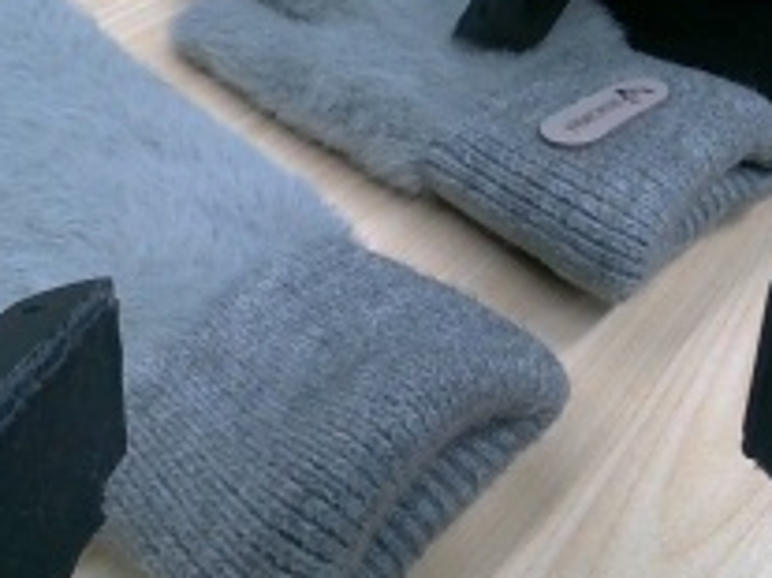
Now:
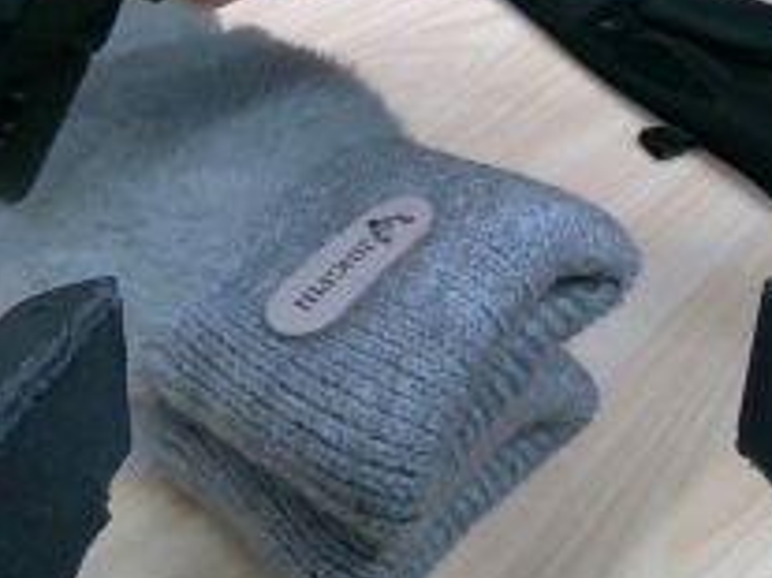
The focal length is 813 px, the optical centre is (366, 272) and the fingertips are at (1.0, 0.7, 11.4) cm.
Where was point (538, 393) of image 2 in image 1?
[493, 381]
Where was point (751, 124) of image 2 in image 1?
[731, 63]
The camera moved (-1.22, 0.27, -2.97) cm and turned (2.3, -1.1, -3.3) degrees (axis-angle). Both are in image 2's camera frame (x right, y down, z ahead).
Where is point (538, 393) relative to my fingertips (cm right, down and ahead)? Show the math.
Same point in image 1: (493, 381)
Lens distortion: small
With the camera's turn undone = (493, 381) rotated by (-2.3, 1.1, 3.3) degrees = (502, 422)
Disparity in x = 502 - 538 = -36 px
Pixels from centre = 502 - 366 = 136 px
Depth = (focal length * move right - pixels from centre * move ahead) / disparity = (813 * (-1.22) - 136 * (-2.97)) / (-36) = (-991.86 - (-403.92)) / (-36) = -587.94 / (-36) = 16.3 cm
Right of the camera = (x - centre x) * depth / focal length = (538 - 366) * 16.3 / 813 = 3.4 cm
Down from the camera = (y - centre y) * depth / focal length = (393 - 272) * 16.3 / 813 = 2.4 cm
From the fingertips = (right, down, depth) - fingertips = (3.4, 2.4, 16.3) - (1.0, 0.7, 11.4) = (2.4, 1.7, 4.9) cm
If I closed now, would that point be between the fingertips? no
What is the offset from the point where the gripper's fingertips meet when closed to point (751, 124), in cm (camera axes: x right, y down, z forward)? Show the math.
Same point in image 1: (731, 63)
Lens distortion: small
With the camera's turn undone = (731, 63) rotated by (-2.3, 1.1, 3.3) degrees = (757, 117)
Disparity in y = 117 - 124 = -7 px, too small to triangulate
Depth by eye: about 27.8 cm
Right of the camera = (x - centre x) * depth / focal length = (751 - 366) * 27.8 / 813 = 13.2 cm
Down from the camera = (y - centre y) * depth / focal length = (124 - 272) * 27.8 / 813 = -5.1 cm
From the fingertips = (right, down, depth) - fingertips = (13.2, -5.1, 27.8) - (1.0, 0.7, 11.4) = (12.2, -5.8, 16.4) cm
If I closed now, would that point be between the fingertips? no
